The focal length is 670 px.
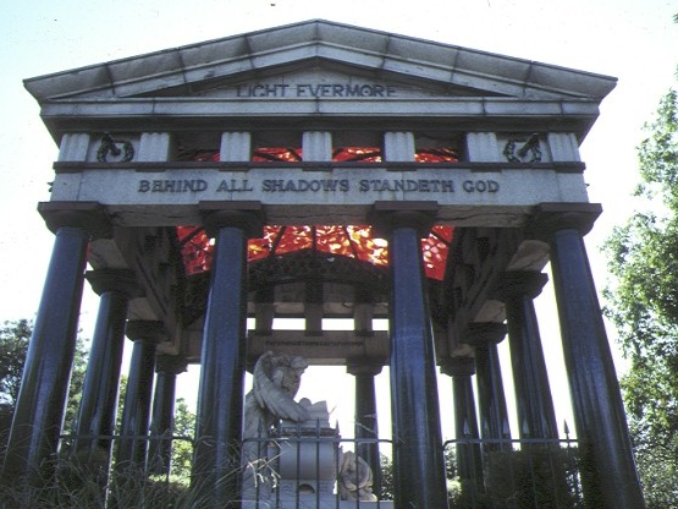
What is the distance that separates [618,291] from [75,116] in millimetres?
17405

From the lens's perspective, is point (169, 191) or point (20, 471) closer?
point (20, 471)

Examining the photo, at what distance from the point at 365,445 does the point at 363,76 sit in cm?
975

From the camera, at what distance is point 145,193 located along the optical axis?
499 inches

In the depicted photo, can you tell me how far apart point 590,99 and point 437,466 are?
8.08 m

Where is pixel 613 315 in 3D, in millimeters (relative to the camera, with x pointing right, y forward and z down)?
(9127, 22362, 2009)

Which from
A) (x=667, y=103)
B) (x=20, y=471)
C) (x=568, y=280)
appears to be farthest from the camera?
(x=667, y=103)

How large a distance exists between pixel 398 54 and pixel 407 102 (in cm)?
108

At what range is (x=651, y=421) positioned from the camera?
2121 cm

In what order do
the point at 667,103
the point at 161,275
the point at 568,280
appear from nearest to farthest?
the point at 568,280, the point at 161,275, the point at 667,103

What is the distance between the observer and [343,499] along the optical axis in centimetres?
1147

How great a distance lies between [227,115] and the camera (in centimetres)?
1336

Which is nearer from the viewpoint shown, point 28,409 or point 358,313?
point 28,409

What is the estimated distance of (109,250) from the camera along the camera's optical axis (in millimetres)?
14363

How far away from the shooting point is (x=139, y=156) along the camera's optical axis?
13180mm

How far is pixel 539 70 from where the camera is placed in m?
13.8

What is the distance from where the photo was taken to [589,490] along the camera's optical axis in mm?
10649

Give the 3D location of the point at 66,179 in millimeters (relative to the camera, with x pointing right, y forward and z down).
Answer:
(-5278, 12754, -1456)

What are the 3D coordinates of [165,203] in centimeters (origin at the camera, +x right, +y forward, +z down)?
(-330, 1256, -96)

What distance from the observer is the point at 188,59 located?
44.7 feet

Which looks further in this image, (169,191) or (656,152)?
(656,152)

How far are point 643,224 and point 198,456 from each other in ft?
57.3

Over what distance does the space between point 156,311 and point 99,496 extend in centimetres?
1280
